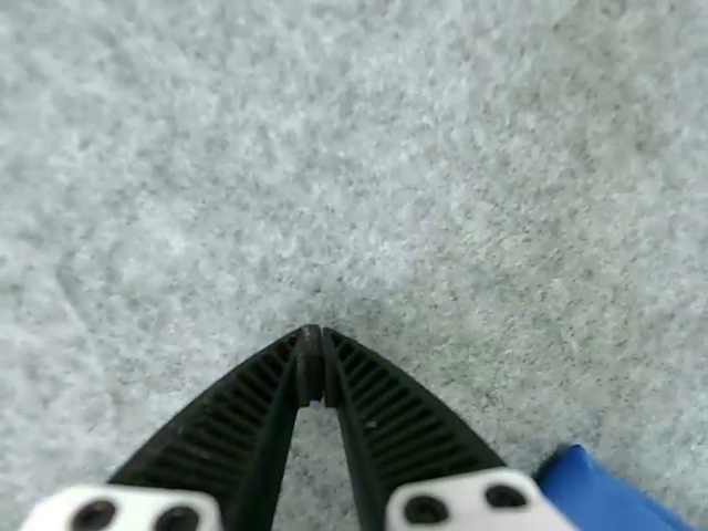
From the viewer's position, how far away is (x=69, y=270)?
10.5 cm

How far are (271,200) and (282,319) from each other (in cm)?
2.8

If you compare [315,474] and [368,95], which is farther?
[315,474]

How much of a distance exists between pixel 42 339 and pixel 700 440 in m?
0.18

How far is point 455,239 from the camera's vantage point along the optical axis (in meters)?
0.12

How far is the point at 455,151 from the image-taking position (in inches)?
4.45

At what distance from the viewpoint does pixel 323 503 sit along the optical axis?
13.3 cm

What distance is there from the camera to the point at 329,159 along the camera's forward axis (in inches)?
4.26

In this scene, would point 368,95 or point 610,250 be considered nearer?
point 368,95

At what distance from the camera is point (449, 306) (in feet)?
0.40

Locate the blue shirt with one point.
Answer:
(597, 495)

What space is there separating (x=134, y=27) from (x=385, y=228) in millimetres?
64

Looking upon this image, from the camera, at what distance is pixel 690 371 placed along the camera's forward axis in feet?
0.46

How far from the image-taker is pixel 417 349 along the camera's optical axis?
125 millimetres

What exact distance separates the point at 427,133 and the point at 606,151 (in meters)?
0.04

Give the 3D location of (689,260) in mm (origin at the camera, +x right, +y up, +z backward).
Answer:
(91, 0, -131)

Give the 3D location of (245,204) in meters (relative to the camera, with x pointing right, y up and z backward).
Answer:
(-0.021, 0.012, -0.107)
